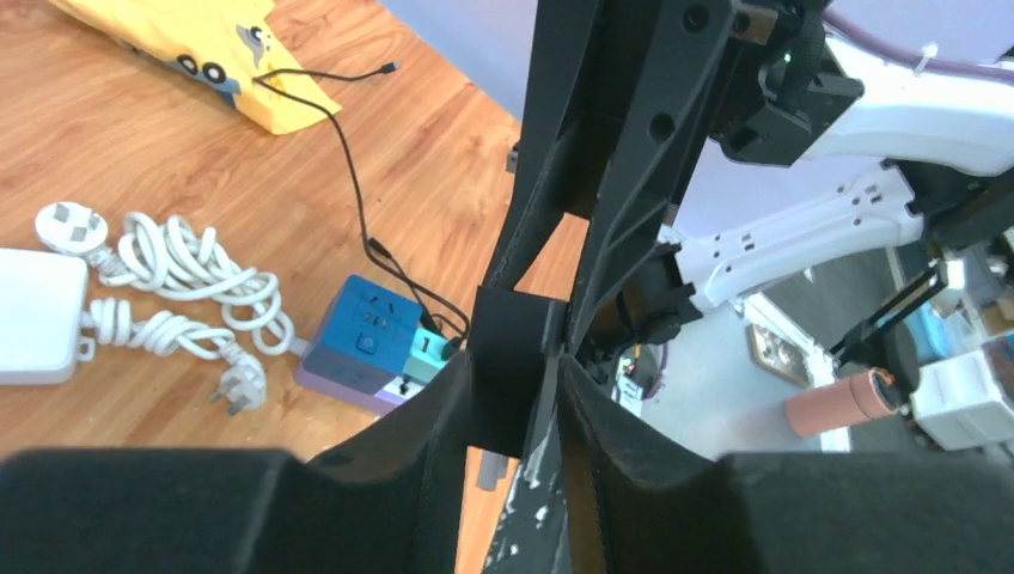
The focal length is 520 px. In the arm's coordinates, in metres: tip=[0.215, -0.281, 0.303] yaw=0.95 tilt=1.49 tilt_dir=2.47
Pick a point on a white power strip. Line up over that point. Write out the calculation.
White power strip: at (43, 284)
Spot straight below the gripper: (513, 356)
Gap right in the image ≈ -0.183 m
Gap up in the image ≈ 0.105 m
Image right, in the arm's axes = (cos(yaw), sin(yaw)) = (cos(0.95), sin(0.95)) = (0.582, 0.813)
Image up, in the arm's axes = (-sin(yaw), cos(yaw)) = (-0.813, 0.582)
Move = gap right × image right + gap up × image up = -0.183 × (0.582, 0.813) + 0.105 × (-0.813, 0.582) = (-0.192, -0.088) m
New position = tip + move = (0.215, -0.281) + (-0.192, -0.088) = (0.023, -0.369) m
Distance to move = √((-0.192)² + (-0.088)²) = 0.211 m
Lined up before the move (within 0.02 m)? 0.211 ≥ 0.02, so no
